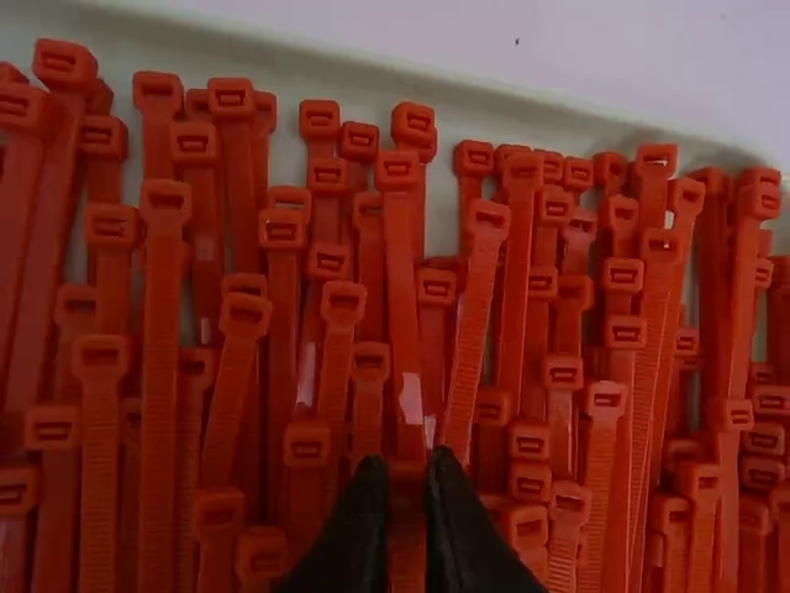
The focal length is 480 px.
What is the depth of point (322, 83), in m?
0.11
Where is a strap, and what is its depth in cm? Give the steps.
Pixel: (193, 138)
Edges: (192, 122), (214, 345)
Size in the image = sqrt((214 - 192)^2 + (345 - 122)^2) = 224 px
Real size: about 4.6 cm
Distance from the camera = focal length * real size / size in the image = 480 * 4.6 / 224 = 9.9 cm
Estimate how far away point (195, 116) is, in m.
0.10
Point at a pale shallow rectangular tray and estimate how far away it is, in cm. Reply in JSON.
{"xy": [130, 42], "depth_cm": 10.1}
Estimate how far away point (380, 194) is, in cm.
10.9
